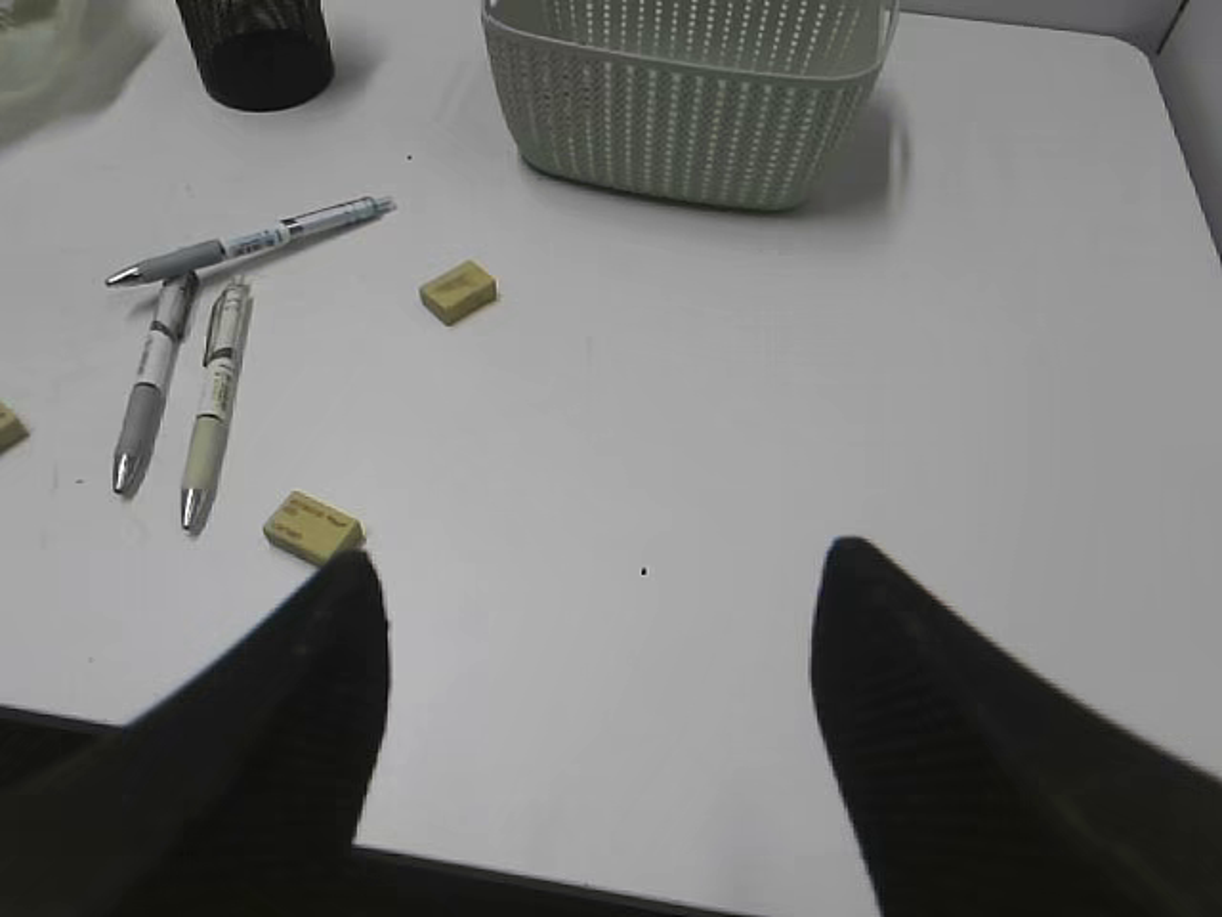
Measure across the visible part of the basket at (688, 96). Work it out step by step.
Real size ≈ 18.4 cm
Opposite edges: (501, 106), (862, 106)
Size in the image = 862 - 501 = 361 px
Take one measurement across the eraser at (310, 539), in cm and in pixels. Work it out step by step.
Real size ≈ 2.3 cm
Opposite edges: (302, 558), (327, 505)
Size in the image = √((327 - 302)² + (558 - 505)²) = 59 px
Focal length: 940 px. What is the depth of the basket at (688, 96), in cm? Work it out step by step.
Distance from the camera = focal length × real size / size in the image = 940 × 18.4 / 361 = 47.9 cm
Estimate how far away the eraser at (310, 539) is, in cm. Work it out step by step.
Distance from the camera = focal length × real size / size in the image = 940 × 2.3 / 59 = 36.6 cm
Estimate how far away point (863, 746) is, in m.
0.104
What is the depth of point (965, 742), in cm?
7.9
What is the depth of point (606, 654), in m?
0.353
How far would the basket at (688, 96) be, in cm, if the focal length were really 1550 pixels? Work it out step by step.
Distance from the camera = focal length × real size / size in the image = 1550 × 18.4 / 361 = 79.0 cm
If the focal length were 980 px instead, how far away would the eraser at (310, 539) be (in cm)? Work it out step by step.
Distance from the camera = focal length × real size / size in the image = 980 × 2.3 / 59 = 38.2 cm
